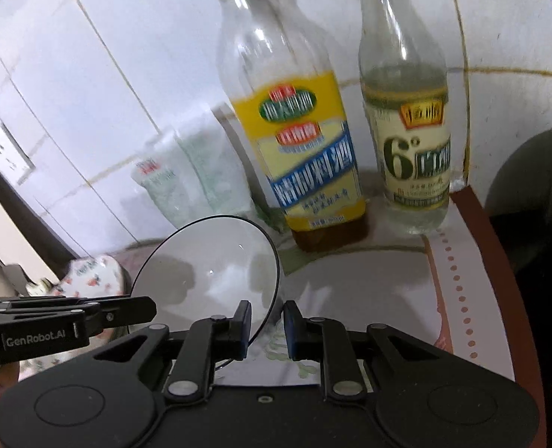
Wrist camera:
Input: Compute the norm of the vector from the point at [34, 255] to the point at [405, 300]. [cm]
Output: The distance is about 56.3 centimetres.
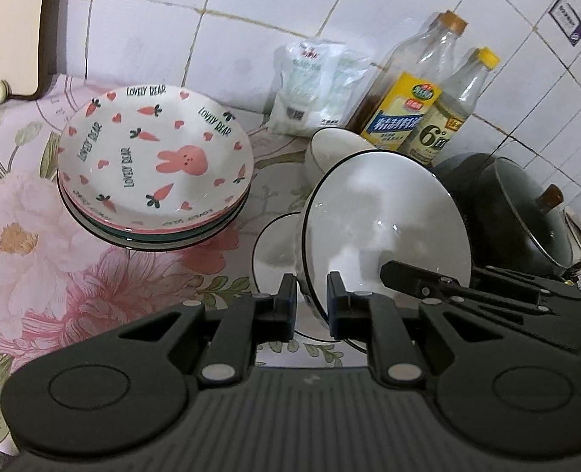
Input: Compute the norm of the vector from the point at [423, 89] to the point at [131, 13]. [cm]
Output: The distance is about 38.6 centimetres.
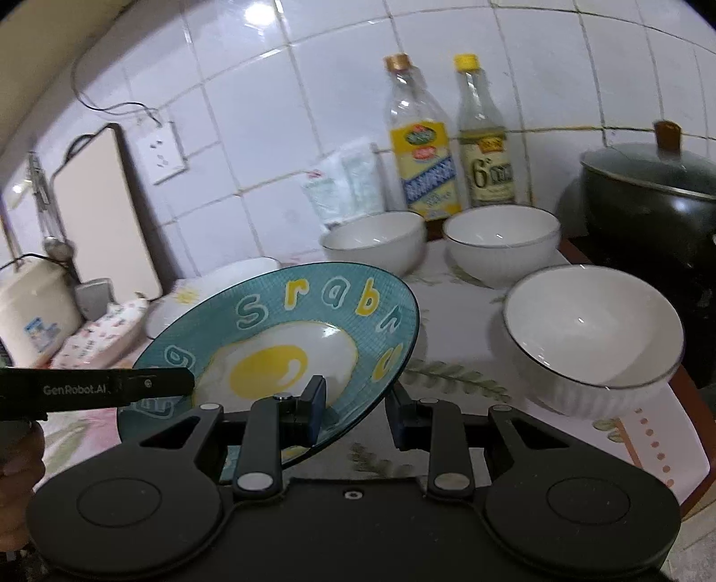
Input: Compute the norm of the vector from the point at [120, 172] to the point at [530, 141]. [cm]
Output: The distance is about 68.5 centimetres.
